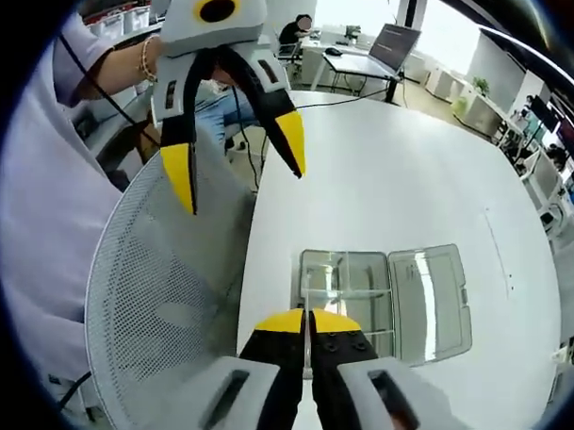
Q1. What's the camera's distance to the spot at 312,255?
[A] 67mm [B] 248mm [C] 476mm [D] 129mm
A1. B

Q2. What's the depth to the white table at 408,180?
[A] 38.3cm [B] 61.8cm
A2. A

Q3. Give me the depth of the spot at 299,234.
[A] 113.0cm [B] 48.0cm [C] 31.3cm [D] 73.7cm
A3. C

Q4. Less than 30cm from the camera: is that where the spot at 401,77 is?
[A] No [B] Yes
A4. A

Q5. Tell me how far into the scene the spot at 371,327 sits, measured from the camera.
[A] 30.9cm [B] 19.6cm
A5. B

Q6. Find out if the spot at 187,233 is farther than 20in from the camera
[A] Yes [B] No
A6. B

